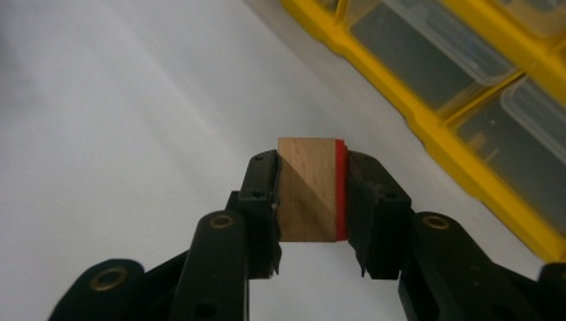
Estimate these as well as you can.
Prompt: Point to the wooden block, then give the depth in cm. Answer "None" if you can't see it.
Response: (310, 191), 9.5 cm

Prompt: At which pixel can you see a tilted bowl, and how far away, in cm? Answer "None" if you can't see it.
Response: None

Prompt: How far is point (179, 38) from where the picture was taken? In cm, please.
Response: 27.8

